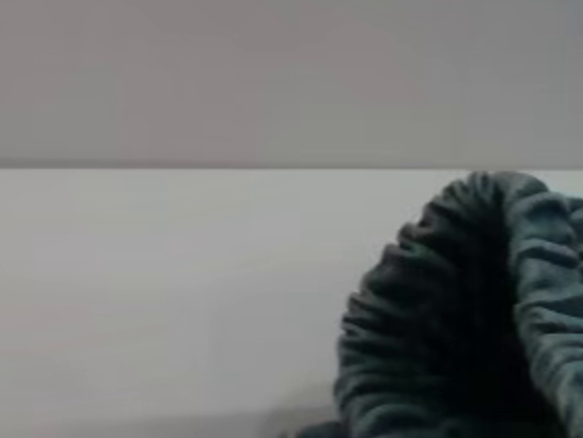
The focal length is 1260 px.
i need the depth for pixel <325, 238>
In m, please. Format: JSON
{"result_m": 0.39}
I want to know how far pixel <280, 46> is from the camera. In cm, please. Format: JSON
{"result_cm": 42}
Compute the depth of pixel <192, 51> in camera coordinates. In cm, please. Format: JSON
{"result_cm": 41}
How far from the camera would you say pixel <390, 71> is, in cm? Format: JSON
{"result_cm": 43}
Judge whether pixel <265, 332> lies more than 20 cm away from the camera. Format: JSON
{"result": true}
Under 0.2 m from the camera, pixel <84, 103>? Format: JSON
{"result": false}
